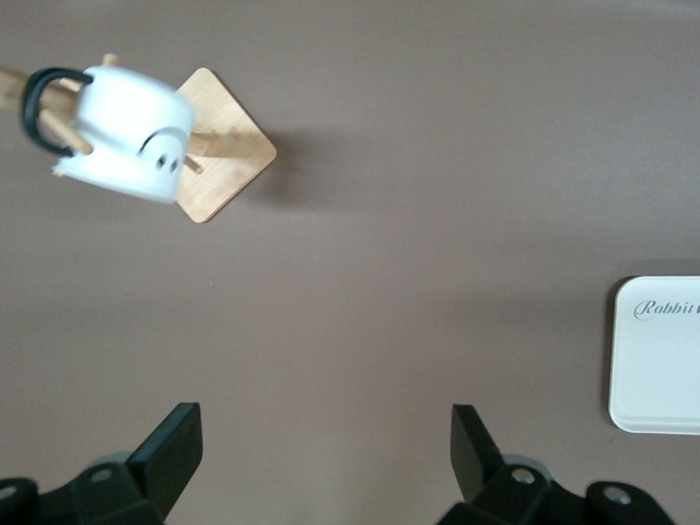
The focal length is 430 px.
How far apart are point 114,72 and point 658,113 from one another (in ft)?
2.02

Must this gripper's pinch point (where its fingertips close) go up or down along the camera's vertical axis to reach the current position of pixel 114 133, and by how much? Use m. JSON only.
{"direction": "up", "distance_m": 0.163}

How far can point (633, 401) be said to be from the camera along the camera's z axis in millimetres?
585

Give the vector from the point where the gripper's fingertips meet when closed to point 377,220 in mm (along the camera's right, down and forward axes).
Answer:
(45, -128, 434)

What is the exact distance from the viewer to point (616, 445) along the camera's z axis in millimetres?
601

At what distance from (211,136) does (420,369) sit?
45.0 centimetres

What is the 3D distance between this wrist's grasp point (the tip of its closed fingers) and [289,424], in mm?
531

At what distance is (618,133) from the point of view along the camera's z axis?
1.795 ft

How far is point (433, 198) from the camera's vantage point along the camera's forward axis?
0.58 meters

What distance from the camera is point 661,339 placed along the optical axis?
1.873ft

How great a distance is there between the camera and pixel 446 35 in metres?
0.56

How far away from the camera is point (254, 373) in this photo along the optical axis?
0.65m

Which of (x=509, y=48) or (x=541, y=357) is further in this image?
(x=541, y=357)

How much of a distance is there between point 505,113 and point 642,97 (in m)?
0.17

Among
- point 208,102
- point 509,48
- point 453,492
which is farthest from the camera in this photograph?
point 453,492

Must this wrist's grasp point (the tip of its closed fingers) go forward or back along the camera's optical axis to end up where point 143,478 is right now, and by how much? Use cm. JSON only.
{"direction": "back", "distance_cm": 5.1}

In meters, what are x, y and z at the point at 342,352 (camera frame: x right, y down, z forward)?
(-0.016, 0.127, 0.630)

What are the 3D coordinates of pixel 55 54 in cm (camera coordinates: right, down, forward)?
(-44.0, -31.4, 62.0)

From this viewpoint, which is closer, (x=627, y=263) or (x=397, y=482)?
(x=627, y=263)

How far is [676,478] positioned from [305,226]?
63.6 centimetres

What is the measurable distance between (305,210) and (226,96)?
192 millimetres

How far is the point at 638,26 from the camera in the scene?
0.53 m

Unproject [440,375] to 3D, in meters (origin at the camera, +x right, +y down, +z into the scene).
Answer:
(0.126, 0.158, 0.617)

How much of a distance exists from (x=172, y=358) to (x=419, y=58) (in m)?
0.57

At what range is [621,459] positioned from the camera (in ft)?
1.98

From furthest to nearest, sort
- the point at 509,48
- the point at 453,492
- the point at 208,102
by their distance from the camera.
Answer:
the point at 453,492 > the point at 208,102 > the point at 509,48
